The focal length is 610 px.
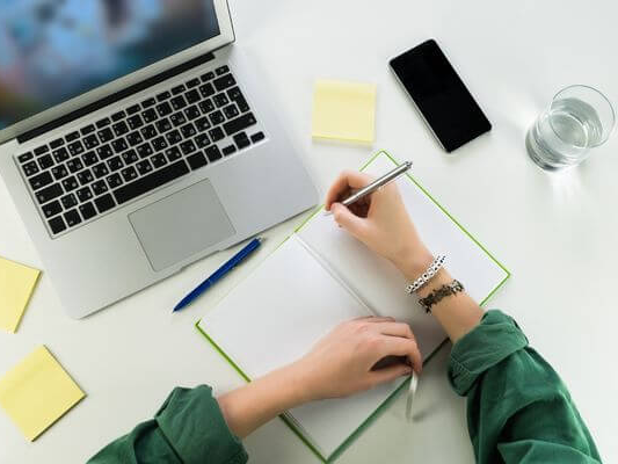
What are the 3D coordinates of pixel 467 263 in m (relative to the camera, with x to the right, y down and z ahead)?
(0.21, 0.04, 0.81)

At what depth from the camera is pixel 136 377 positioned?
2.51 feet

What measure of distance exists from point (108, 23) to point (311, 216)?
13.5 inches

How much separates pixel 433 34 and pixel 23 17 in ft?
1.87

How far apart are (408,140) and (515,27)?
259mm

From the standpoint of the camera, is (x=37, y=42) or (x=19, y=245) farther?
(x=19, y=245)

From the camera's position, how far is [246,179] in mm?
816

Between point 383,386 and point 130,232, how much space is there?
0.38 meters

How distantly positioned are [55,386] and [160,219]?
0.81ft

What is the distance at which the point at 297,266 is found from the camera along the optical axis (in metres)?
0.79

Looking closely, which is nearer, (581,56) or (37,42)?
(37,42)

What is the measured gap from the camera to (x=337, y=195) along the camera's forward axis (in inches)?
31.4

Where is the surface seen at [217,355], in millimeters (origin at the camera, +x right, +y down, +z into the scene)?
(-116, 157, 771)

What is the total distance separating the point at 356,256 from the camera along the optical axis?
31.7 inches

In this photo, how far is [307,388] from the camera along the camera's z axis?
713mm

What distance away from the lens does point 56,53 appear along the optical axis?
0.71m

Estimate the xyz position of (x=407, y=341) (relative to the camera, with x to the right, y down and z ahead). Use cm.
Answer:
(12, 13, 72)

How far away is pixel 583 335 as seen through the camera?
0.80 meters

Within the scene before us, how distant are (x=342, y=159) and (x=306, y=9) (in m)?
0.25

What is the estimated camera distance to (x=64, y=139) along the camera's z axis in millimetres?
798
